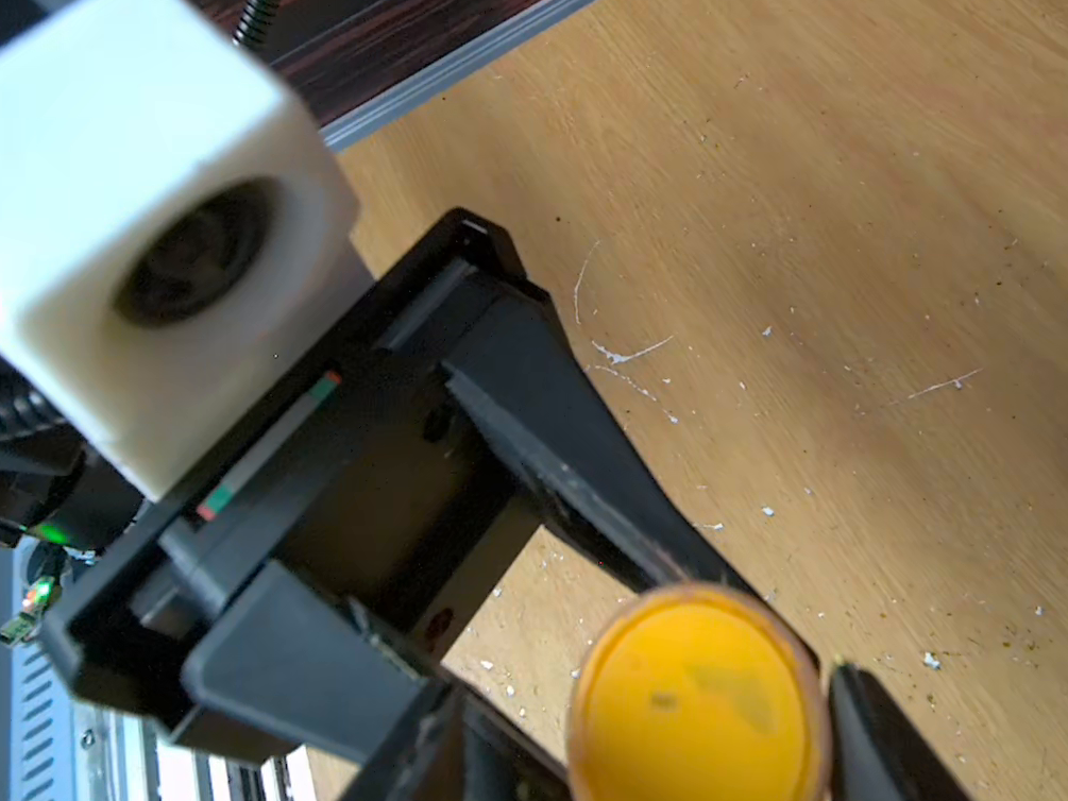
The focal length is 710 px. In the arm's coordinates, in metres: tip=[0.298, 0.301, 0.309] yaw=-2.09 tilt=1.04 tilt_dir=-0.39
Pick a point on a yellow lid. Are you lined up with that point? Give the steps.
Yellow lid: pixel (699, 736)
Spot straight below the gripper: (631, 713)
Error right in the picture ~ 0.010 m
Error up in the picture ~ -0.003 m
Picture right, in the arm's axes = (cos(yaw), sin(yaw)) = (cos(-2.09), sin(-2.09)) = (-0.496, -0.868)
Picture up, in the arm's axes = (-sin(yaw), cos(yaw)) = (0.868, -0.496)
Move = error right * picture right + error up * picture up = 0.010 * (-0.496, -0.868) + (-0.003) * (0.868, -0.496) = (-0.008, -0.007) m
Goal = tip + move = (0.298, 0.301) + (-0.008, -0.007) = (0.290, 0.294) m
Distance to move = sqrt((-0.008)**2 + (-0.007)**2) = 0.011 m
Lined up (within 0.02 m)? 0.011 < 0.02, so yes
